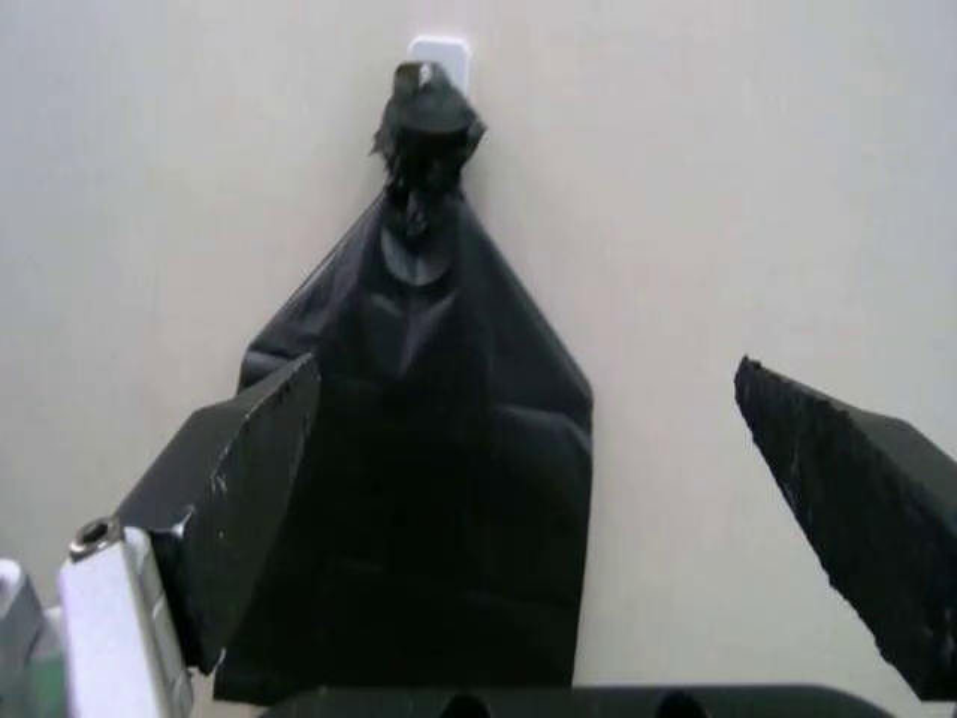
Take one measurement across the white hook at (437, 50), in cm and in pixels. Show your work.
Real size ≈ 4.8 cm
Opposite edges: (416, 37), (470, 70)
Size in the image = √((470 - 416)² + (70 - 37)²) = 63 px
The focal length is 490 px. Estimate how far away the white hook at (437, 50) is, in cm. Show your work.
Depth = focal length × real size / size in the image = 490 × 4.8 / 63 = 37.3 cm
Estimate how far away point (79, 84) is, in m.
0.444
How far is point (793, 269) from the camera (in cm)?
35.4
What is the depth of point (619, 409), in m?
0.385
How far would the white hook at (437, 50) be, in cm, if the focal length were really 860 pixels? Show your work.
Depth = focal length × real size / size in the image = 860 × 4.8 / 63 = 65.5 cm
